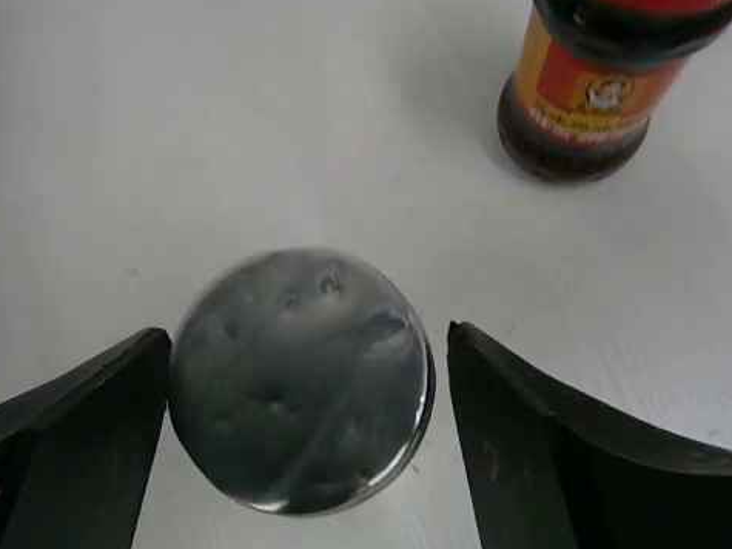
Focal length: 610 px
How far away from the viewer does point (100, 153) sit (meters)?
0.318 meters

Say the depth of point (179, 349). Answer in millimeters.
132 millimeters

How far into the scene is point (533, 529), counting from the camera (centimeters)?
9.1 centimeters

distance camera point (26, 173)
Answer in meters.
0.319 meters

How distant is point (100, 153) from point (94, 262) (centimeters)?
6.2 centimeters

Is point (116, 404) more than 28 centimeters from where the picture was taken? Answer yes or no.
no

